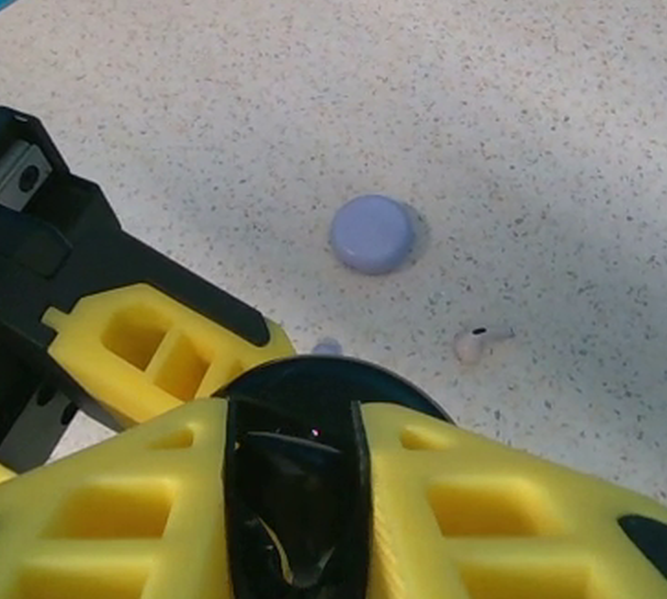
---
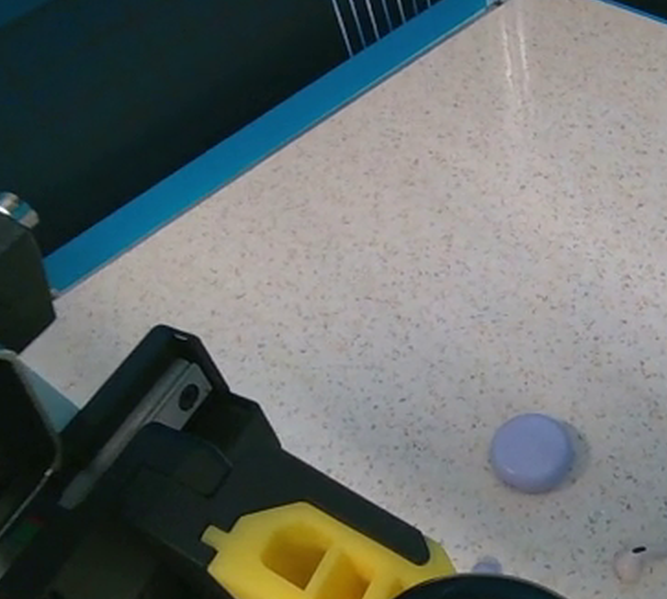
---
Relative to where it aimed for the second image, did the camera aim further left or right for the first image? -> Right
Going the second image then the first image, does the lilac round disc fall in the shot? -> No
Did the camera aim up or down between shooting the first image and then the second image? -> Up
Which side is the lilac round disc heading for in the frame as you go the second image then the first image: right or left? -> Left
